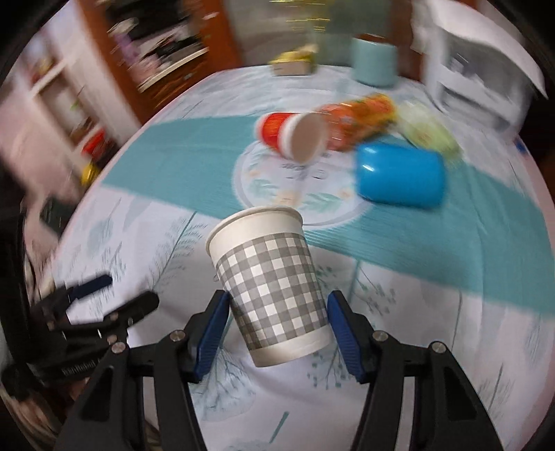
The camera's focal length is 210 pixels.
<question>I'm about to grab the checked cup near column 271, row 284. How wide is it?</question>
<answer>about 4.8 cm</answer>
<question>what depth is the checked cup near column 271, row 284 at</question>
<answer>about 10.4 cm</answer>
